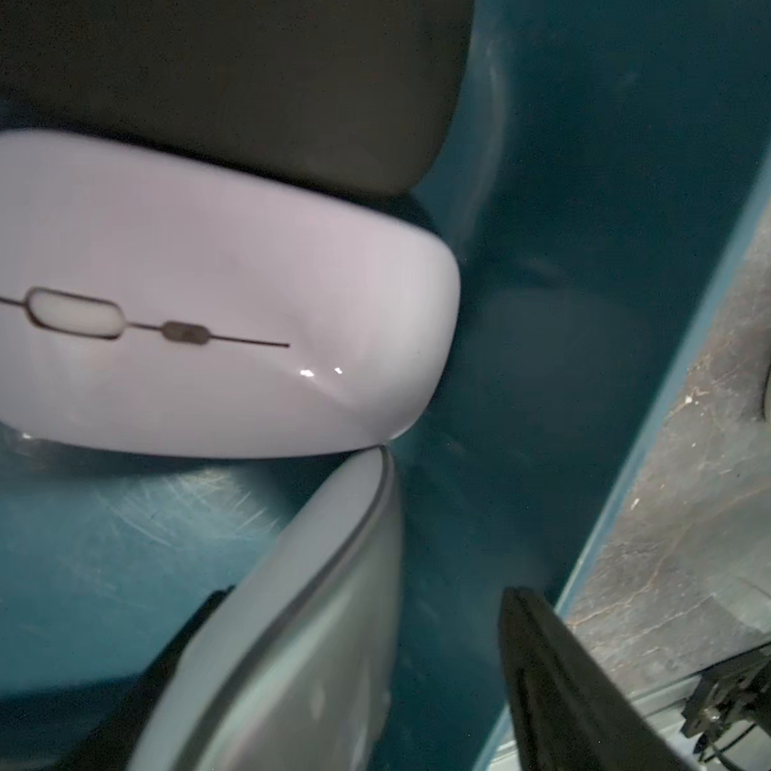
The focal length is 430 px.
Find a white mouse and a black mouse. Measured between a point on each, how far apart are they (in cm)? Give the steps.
White mouse: pixel (195, 294), depth ~ 8.2 cm
Black mouse: pixel (209, 81), depth ~ 7.2 cm
Difference in the image plane ~ 3.2 cm
Depth difference = 8.2 - 7.2 = 1.0 cm
Total distance = sqrt(difference in the image plane**2 + depth difference**2) = sqrt(3.2**2 + 1.0**2) = 3.4 cm
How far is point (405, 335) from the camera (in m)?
0.104
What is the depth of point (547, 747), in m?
0.077
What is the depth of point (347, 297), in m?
0.094
